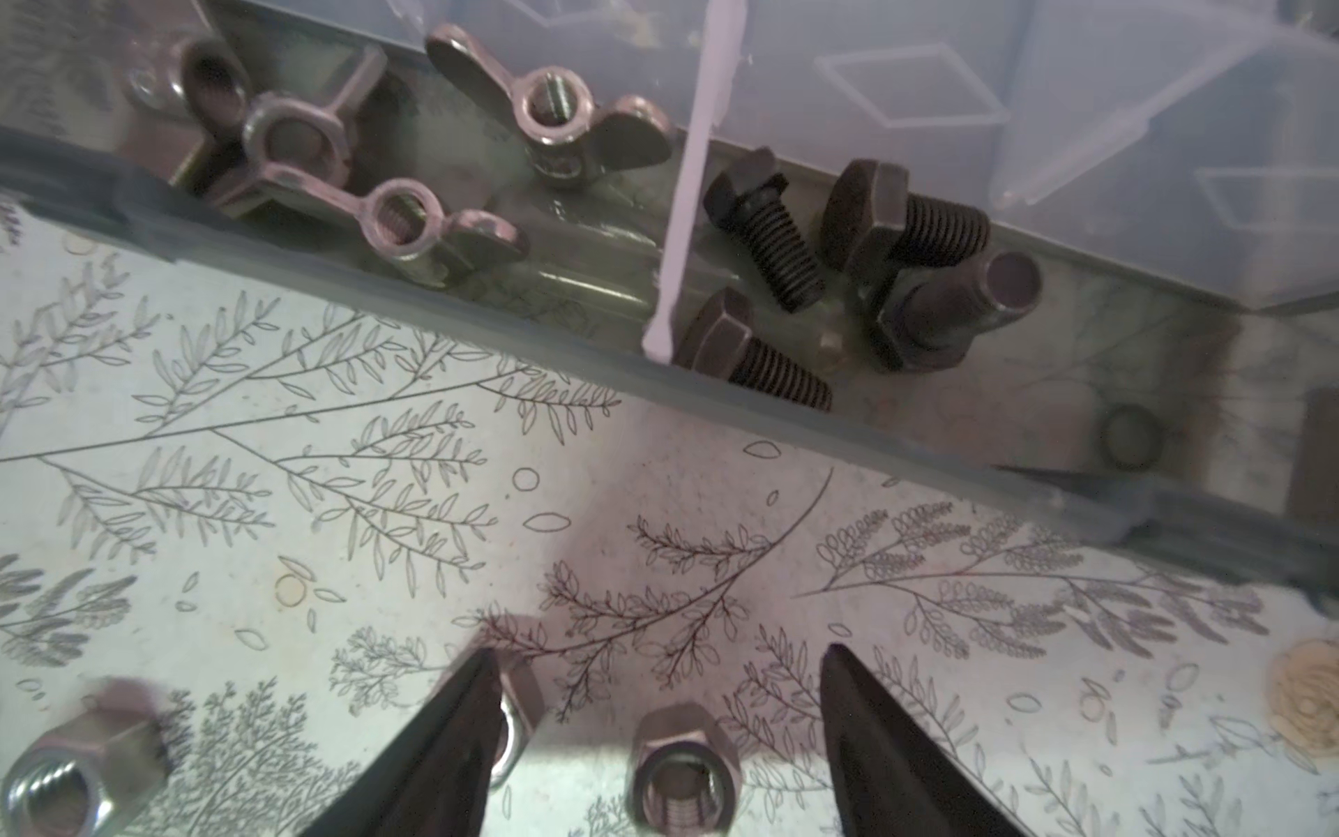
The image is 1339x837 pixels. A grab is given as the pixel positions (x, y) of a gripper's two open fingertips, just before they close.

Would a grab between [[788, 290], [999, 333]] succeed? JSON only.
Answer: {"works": true}

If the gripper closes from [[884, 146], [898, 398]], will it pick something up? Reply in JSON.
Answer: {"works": true}

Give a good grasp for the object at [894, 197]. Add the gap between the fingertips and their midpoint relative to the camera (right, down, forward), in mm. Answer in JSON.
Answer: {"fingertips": [[810, 142], [981, 407]], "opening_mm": 71, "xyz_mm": [55, -30, 112]}

